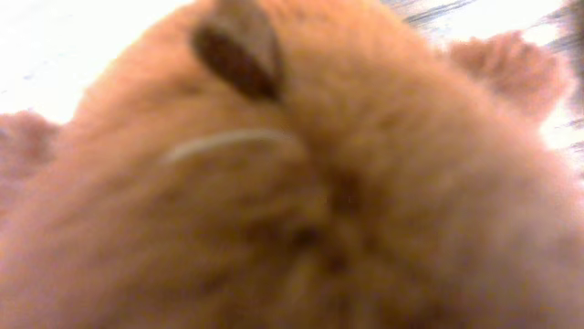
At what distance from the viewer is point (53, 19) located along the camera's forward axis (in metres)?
0.08

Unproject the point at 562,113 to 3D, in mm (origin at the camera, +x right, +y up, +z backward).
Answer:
(76, 14, -81)

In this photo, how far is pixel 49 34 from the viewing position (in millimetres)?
85

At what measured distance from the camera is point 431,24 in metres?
0.07

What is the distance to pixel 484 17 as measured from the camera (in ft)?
0.24

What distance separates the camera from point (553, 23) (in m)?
0.07

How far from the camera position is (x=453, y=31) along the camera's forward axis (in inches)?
2.97

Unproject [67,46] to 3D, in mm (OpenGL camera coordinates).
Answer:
(-65, 34, -86)

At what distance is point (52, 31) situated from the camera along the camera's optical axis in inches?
3.34

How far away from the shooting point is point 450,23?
7.5 centimetres

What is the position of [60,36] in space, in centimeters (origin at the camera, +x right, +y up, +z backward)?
(-6.6, 3.7, -8.5)

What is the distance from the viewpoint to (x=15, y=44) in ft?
0.28
